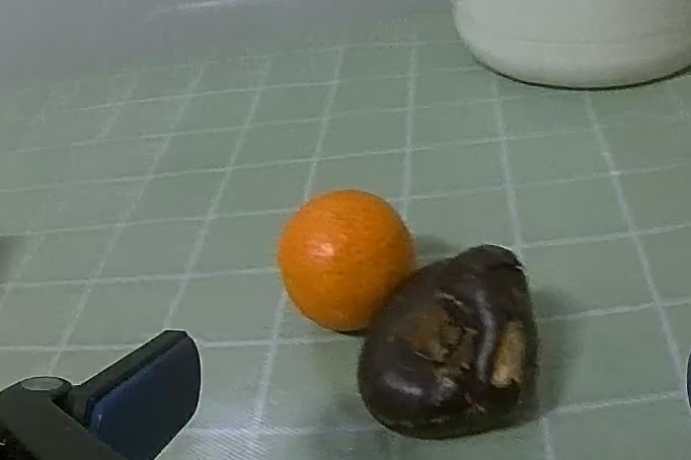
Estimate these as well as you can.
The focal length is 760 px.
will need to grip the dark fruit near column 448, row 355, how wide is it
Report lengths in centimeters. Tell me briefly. Somewhere near 4.3 centimeters.
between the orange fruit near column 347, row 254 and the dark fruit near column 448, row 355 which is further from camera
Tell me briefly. The more distant is the orange fruit.
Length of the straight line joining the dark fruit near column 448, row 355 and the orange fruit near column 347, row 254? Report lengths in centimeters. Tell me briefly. Best guess: 4.2 centimeters.
